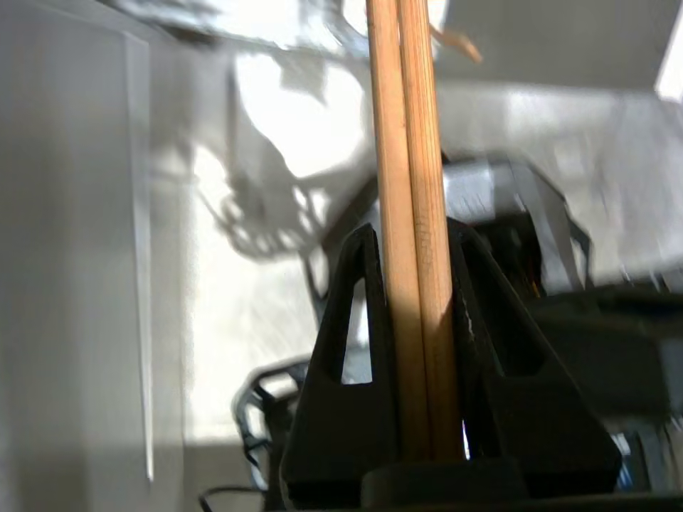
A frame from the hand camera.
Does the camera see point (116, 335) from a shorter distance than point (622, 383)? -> No.
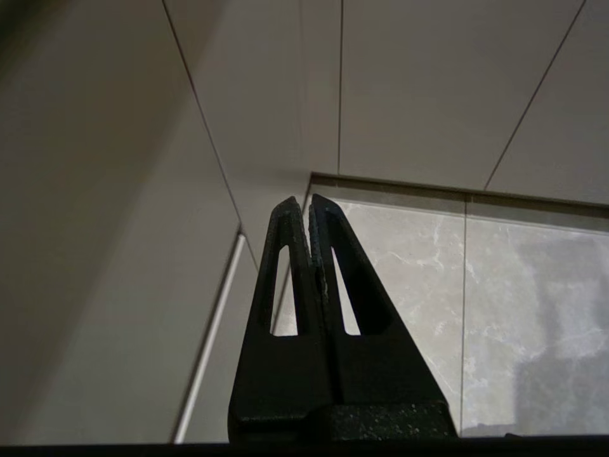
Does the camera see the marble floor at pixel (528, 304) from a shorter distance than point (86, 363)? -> No.
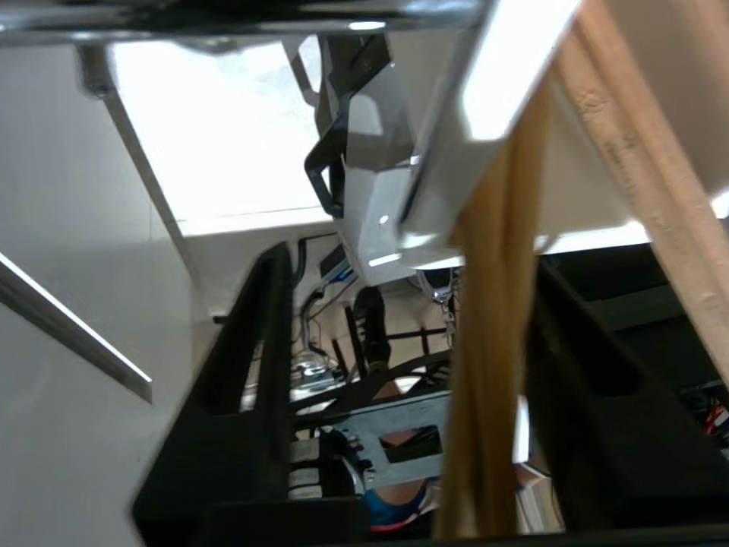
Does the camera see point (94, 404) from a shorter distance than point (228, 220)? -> Yes.
